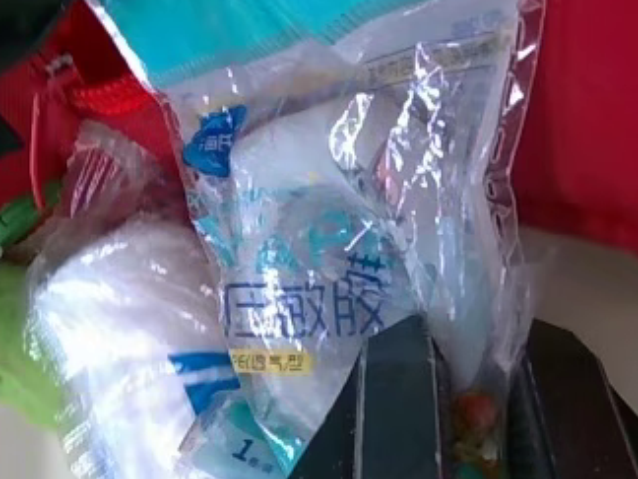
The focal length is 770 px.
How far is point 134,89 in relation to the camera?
0.415 ft

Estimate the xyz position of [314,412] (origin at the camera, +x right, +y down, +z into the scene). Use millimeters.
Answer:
(-1, 23, 101)

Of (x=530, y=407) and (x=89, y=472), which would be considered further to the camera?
(x=89, y=472)

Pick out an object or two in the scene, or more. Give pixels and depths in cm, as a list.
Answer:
- packet (355, 81): 9.5 cm

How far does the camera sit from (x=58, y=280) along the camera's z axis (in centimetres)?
13.2

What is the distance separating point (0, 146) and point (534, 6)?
106 millimetres

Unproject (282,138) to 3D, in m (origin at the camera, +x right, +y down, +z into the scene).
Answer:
(-0.005, -0.013, 0.103)

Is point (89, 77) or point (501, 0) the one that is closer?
point (501, 0)

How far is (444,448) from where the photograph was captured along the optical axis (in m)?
0.07

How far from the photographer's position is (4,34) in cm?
10.7

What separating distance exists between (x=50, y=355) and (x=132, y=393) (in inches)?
0.98

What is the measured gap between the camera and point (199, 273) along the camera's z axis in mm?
122

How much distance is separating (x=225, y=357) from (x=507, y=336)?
4.7 centimetres

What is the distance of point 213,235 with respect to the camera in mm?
113

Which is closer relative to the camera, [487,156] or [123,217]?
[487,156]

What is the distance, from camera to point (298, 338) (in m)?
0.10

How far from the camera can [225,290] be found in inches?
4.42

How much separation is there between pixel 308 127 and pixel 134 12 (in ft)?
0.09
